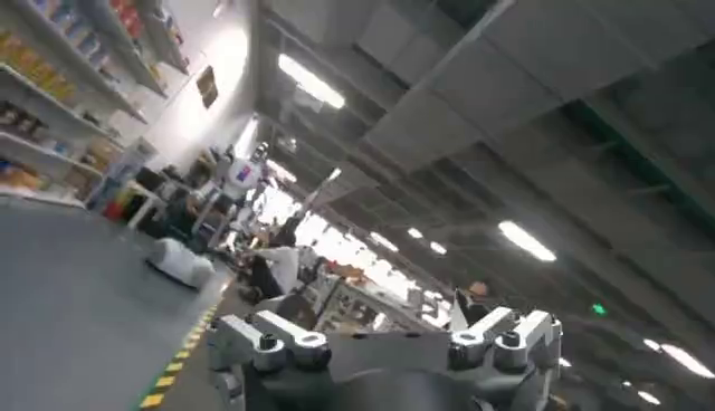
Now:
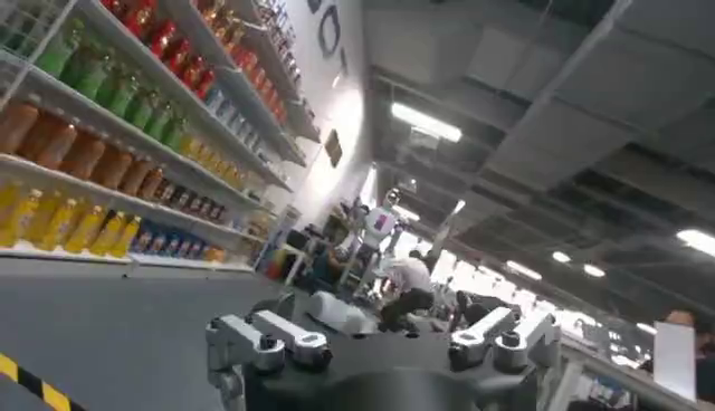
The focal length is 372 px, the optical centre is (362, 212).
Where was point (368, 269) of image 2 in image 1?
[224, 221]
